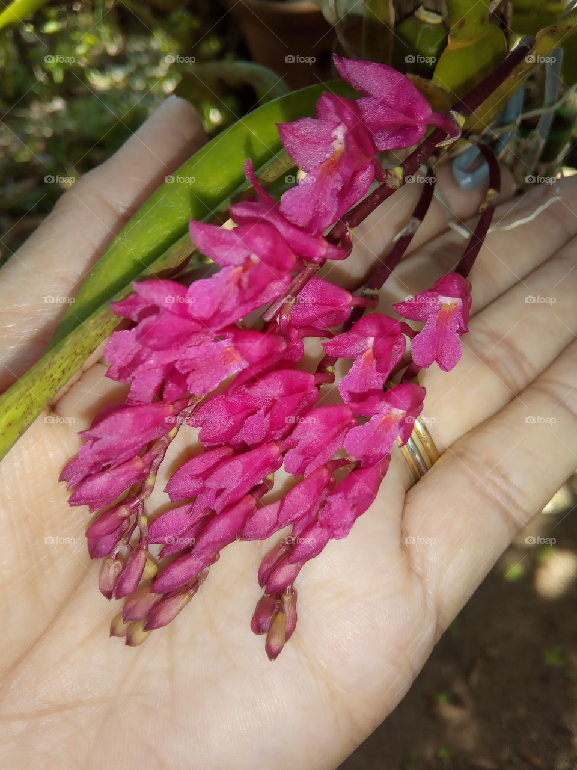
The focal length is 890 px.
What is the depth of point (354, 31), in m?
0.219
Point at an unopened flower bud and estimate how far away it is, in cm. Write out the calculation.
Pixel: (172, 604)
Endpoints: (145, 629), (208, 572)
Span in pixels = √((208 − 145)² + (629 − 572)²) = 85 px
Physical span ≈ 1.7 cm
Distance = focal length × physical span / span in pixels = 890 × 1.7 / 85 = 17.8 cm
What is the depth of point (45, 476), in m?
0.195
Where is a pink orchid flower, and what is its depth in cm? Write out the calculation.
Pixel: (327, 163)
Endpoints: (312, 233), (343, 97)
Span in pixels = √((343 − 312)² + (233 − 97)²) = 139 px
Physical span ≈ 2.4 cm
Distance = focal length × physical span / span in pixels = 890 × 2.4 / 139 = 15.4 cm
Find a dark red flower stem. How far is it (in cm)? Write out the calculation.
Pixel: (404, 169)
Endpoints: (261, 317), (531, 38)
Span in pixels = √((531 − 261)² + (317 − 38)²) = 388 px
Physical span ≈ 7.1 cm
Distance = focal length × physical span / span in pixels = 890 × 7.1 / 388 = 16.3 cm
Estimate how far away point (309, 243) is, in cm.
14.9
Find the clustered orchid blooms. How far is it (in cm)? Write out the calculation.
Pixel: (264, 379)
Endpoints: (134, 643), (407, 79)
Span in pixels = √((407 − 134)² + (643 − 79)²) = 627 px
Physical span ≈ 11.3 cm
Distance = focal length × physical span / span in pixels = 890 × 11.3 / 627 = 16.0 cm
